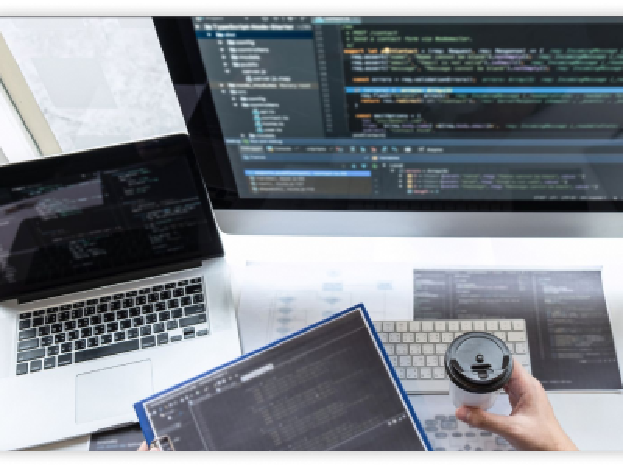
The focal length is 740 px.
the laptop keyboard located at (111, 326) actual length: 0.271m
closest between the desktop computer monitor located at (444, 119) and the laptop keyboard located at (111, 326): the desktop computer monitor
